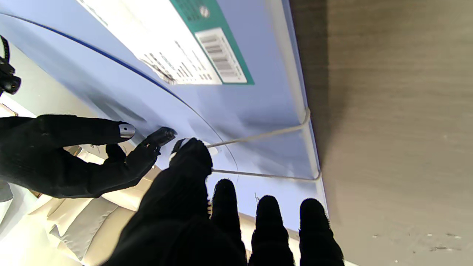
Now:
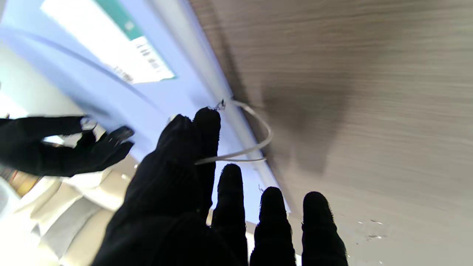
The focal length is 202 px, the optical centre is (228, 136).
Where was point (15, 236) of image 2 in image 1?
[34, 237]
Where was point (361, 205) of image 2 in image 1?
[437, 218]
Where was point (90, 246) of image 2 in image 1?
[110, 246]
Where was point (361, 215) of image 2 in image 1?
[432, 227]
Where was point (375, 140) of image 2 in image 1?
out of view
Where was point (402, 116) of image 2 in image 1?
out of view
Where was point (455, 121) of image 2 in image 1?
out of view
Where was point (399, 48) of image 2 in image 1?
out of view
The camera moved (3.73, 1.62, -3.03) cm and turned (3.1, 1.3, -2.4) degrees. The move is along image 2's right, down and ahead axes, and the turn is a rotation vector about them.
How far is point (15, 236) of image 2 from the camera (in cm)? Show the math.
Match in image 1: (34, 237)
Lens distortion: too large to triangulate
Depth ≈ 79.2 cm
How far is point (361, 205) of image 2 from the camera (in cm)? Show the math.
Match in image 1: (437, 218)
Lens distortion: small
Without the rotation = (437, 218) rotated by (-3.1, -1.3, 2.4) degrees = (429, 238)
Parallax in x = 429 − 361 = 68 px
Pixels from centre = 429 − 228 = 201 px
Depth = (focal length × move right − pixels from centre × move ahead) / parallax = (202 × 3.73 − 201 × (-3.03)) / 68 = (753.46 − (-609.03)) / 68 = 1362.49 / 68 = 20.0 cm
